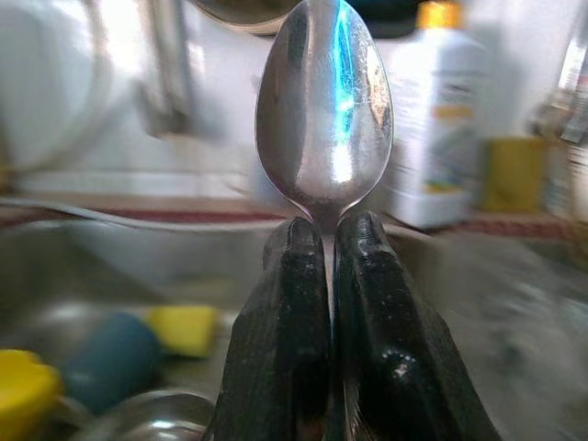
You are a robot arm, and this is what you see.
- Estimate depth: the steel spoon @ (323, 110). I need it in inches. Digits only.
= 4.6
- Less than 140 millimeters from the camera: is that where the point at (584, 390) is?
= No.
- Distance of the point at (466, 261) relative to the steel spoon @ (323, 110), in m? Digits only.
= 0.329
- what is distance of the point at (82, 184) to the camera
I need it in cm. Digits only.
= 56.8
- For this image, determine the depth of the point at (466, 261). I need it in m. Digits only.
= 0.384
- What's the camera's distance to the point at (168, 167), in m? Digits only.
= 0.539
